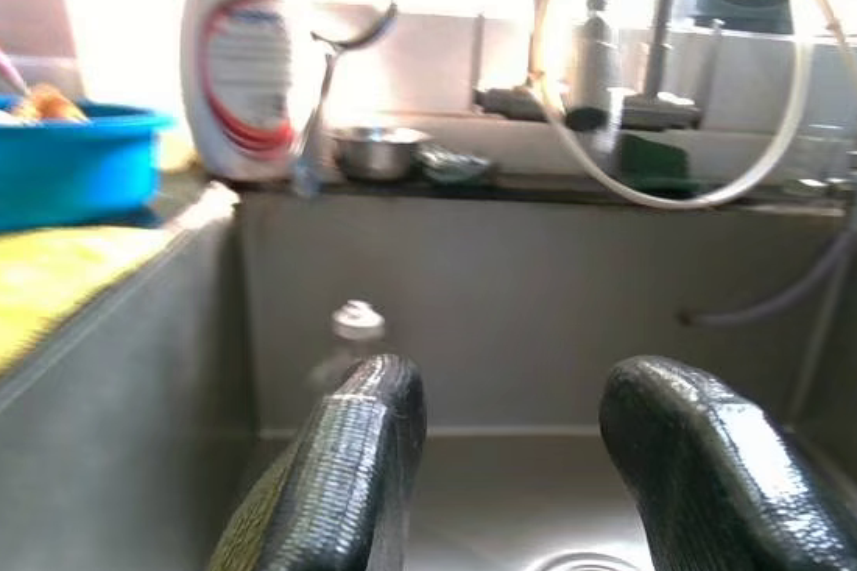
Input: If the image were mistakenly rotated a full 360 degrees, which side of centre would the bottle located at x=251, y=69 land on, right or left? Return JSON.
Output: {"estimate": "left"}
Input: Is there more horizontal room between the bottle located at x=251, y=69 and the right edge of the photo than between it and the left edge? Return JSON.
Output: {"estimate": "yes"}
